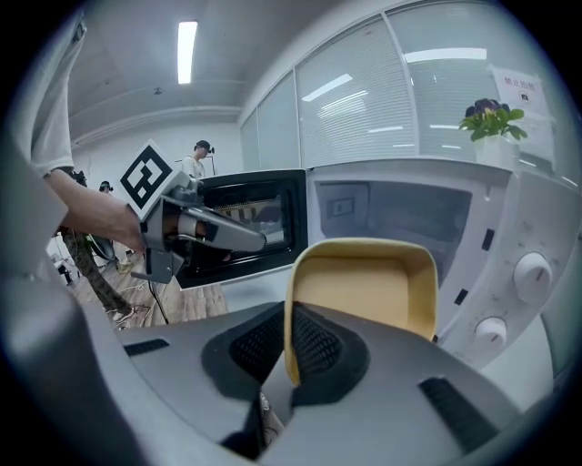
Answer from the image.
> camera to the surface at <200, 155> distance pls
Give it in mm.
1415 millimeters
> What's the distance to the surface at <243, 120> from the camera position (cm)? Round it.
235 centimeters
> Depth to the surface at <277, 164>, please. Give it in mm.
1756 millimeters
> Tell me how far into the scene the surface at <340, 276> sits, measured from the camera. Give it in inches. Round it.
5 inches
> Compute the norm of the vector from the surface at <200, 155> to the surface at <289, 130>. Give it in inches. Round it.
46 inches
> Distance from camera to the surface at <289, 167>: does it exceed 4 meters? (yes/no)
no
